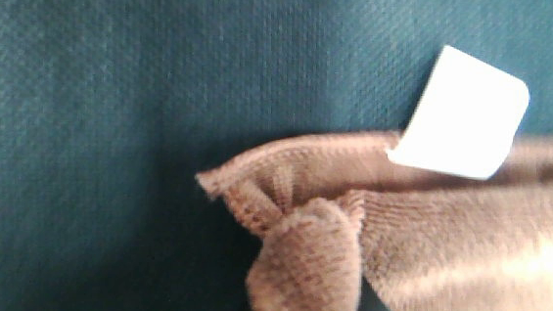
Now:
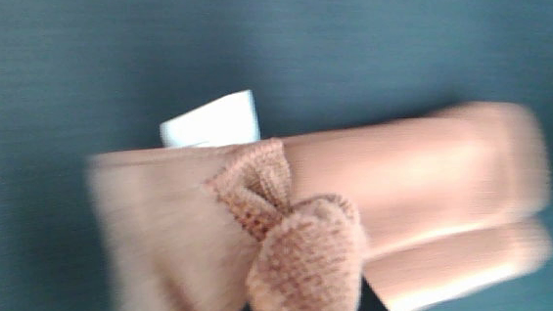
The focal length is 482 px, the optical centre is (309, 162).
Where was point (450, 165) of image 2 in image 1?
out of view
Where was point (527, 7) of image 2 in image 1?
out of view
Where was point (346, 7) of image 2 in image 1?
out of view
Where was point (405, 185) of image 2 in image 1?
out of view
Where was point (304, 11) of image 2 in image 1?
out of view
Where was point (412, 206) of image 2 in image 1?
out of view
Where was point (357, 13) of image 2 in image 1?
out of view
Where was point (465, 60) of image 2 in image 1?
out of view
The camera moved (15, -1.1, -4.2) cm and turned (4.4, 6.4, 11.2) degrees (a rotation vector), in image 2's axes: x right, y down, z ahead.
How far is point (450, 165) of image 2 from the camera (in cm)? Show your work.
In image 1: out of view, so can't triangulate
Depth ≈ 21.9 cm
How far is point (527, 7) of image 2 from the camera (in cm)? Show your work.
In image 1: out of view, so can't triangulate
Depth ≈ 29.0 cm
